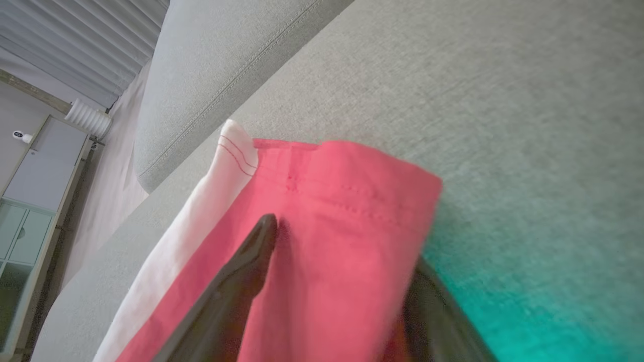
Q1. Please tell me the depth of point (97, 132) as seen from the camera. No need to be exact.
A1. around 2.5m

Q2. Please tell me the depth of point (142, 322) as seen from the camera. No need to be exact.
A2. around 0.1m

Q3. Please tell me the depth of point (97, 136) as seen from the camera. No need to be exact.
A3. around 2.6m

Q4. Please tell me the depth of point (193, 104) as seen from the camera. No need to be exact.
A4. around 0.4m

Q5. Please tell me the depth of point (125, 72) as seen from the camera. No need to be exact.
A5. around 2.9m

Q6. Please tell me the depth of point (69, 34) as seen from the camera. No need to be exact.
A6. around 2.4m

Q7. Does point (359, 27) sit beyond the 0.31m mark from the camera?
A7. no

